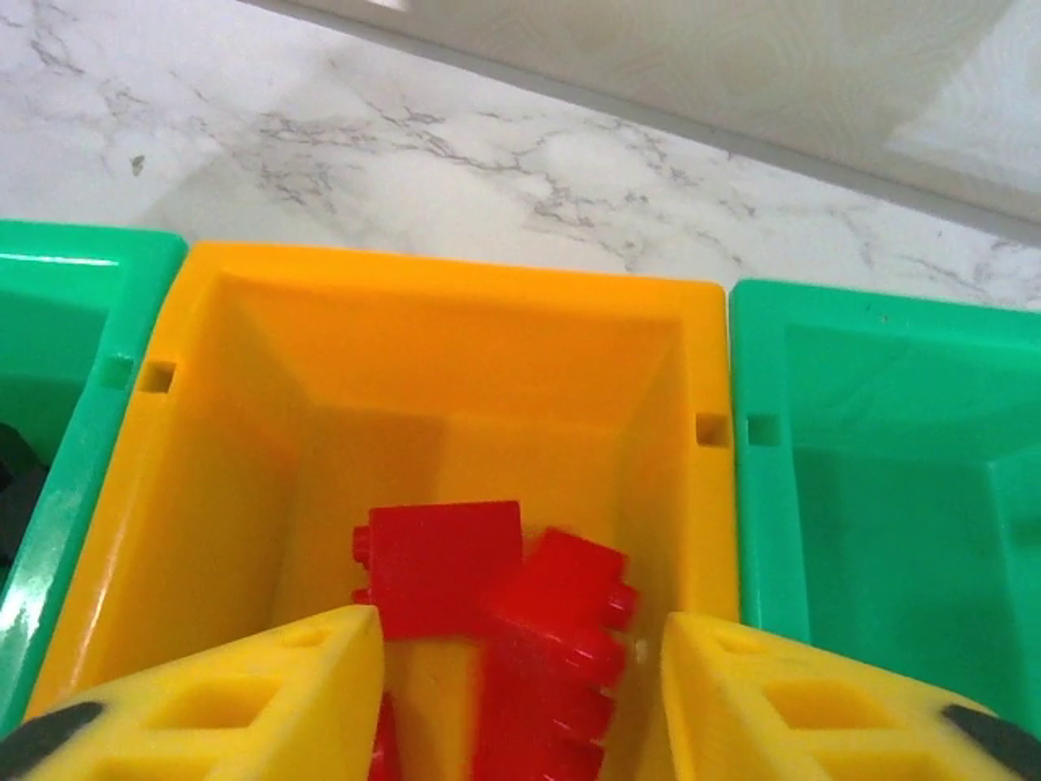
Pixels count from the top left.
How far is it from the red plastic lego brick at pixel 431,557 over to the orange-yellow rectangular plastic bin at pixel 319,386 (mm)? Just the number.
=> 64
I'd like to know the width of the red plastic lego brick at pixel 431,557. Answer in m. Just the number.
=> 0.036
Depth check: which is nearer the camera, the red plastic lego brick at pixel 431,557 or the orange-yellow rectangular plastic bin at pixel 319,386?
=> red plastic lego brick
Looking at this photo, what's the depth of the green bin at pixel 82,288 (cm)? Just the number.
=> 14.7
